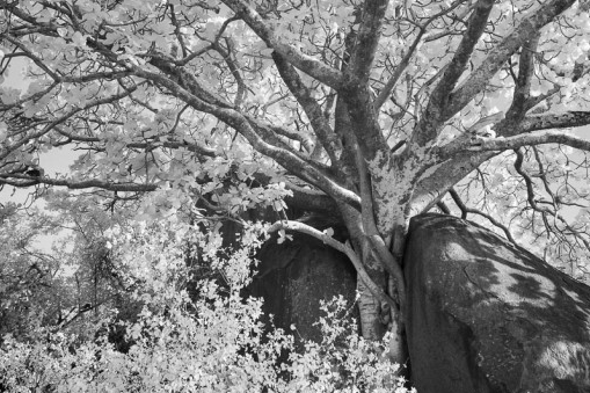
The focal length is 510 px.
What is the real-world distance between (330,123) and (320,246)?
2292 mm

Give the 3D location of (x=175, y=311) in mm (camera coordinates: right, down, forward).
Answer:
(-1236, 1185, 5308)

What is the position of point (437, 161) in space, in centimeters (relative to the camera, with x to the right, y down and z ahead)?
(177, -43, 641)

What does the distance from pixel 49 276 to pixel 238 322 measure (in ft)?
21.0

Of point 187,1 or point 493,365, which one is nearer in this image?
point 493,365

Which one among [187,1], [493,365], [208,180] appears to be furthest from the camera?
[208,180]

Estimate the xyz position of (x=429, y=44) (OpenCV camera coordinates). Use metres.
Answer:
(2.15, -2.44, 8.21)

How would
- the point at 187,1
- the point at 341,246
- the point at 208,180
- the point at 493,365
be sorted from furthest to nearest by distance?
the point at 208,180 > the point at 341,246 > the point at 187,1 > the point at 493,365

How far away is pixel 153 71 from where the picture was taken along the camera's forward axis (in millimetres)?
6200

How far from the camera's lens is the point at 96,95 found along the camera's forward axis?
7.13 metres

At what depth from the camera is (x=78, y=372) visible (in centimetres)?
507

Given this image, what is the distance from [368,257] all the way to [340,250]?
712 mm

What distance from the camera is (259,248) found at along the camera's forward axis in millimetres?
8777

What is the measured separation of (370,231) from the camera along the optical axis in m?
6.66

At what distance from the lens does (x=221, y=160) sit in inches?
243

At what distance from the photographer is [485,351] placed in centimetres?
525

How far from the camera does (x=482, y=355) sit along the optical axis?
5250 mm

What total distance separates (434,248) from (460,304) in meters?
0.83

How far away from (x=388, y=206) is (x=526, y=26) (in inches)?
105

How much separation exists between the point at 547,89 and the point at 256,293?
516 centimetres

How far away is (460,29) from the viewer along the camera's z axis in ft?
25.8

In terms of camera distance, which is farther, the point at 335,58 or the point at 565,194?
the point at 565,194
